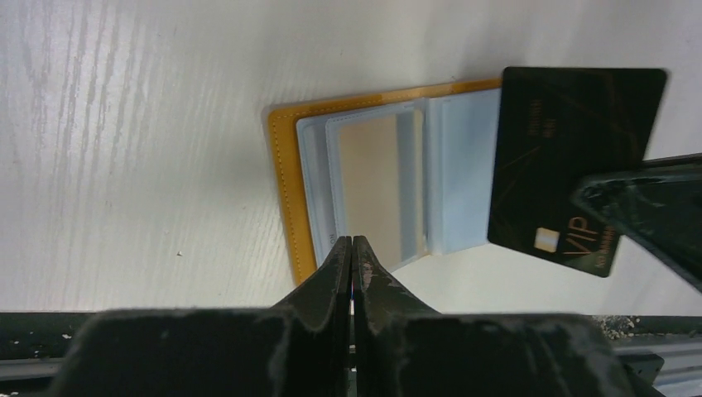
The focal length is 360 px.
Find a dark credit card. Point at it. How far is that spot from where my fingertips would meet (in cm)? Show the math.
Where the fingertips would meet: at (352, 244), depth: about 14.9 cm
Dark credit card: at (576, 112), depth: about 13.3 cm
Ahead = object depth - fingertip depth = 13.3 - 14.9 = -1.6 cm
Right of the fingertips: about 8.5 cm
Down from the fingertips: about -5.2 cm
Straight-line distance = sqrt(ahead^2 + right^2 + down^2) = sqrt((-1.6)^2 + 8.5^2 + (-5.2)^2) = 10.1 cm
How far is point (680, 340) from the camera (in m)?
0.459
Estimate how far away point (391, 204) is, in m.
0.198
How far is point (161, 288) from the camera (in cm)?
17.0
